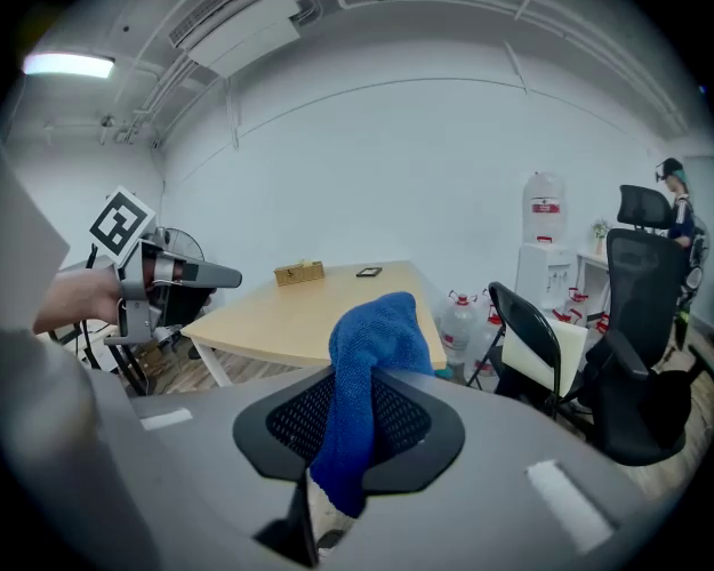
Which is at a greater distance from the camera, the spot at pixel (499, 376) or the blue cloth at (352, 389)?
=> the spot at pixel (499, 376)
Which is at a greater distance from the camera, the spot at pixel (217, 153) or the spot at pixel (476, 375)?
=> the spot at pixel (217, 153)
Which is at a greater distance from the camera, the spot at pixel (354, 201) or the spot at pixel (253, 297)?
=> the spot at pixel (354, 201)
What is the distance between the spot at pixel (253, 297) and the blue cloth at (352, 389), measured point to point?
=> approx. 97.2 centimetres
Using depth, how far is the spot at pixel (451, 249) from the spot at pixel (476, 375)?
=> approx. 83.6 centimetres
